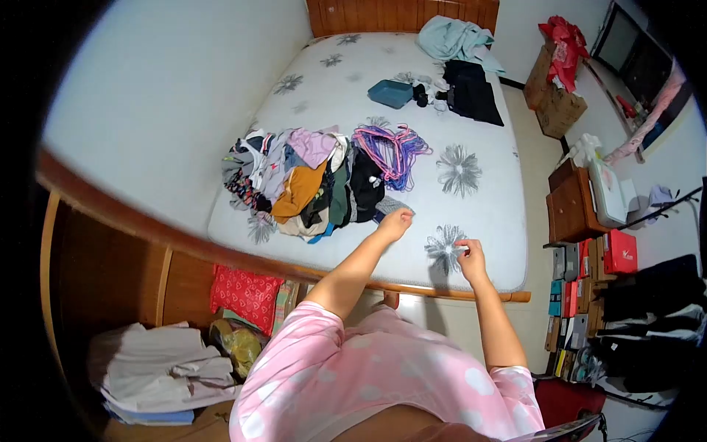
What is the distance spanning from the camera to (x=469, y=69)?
47.54 inches

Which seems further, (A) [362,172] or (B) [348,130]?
(B) [348,130]

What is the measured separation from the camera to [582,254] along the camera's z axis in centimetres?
100.9

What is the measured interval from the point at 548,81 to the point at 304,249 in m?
2.474

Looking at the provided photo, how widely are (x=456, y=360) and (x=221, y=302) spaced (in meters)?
1.408

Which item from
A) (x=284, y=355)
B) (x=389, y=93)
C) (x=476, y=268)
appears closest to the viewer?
(x=284, y=355)

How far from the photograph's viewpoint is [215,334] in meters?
1.051

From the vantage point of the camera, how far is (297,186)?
85.0 cm

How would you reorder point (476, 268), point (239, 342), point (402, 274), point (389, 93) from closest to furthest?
point (476, 268)
point (402, 274)
point (239, 342)
point (389, 93)

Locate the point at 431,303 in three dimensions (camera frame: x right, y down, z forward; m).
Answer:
(0.370, 0.484, 1.375)

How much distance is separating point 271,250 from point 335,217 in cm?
40.6

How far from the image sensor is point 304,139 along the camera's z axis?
2.740ft

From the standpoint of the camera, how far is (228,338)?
1036 mm

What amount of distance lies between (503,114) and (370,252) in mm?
1335

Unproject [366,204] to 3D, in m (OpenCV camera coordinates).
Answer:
(-0.032, -0.106, 0.995)

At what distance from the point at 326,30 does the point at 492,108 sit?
68.81 inches

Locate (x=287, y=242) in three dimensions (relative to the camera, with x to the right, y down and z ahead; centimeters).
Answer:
(-42.1, 6.8, 103.9)

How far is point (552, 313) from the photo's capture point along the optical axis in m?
1.142

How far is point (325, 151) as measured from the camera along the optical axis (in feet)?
2.701

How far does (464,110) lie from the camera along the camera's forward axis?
117.2cm

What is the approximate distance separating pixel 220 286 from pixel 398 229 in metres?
1.219

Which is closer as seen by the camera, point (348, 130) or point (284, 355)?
point (284, 355)

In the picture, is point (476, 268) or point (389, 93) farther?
point (389, 93)
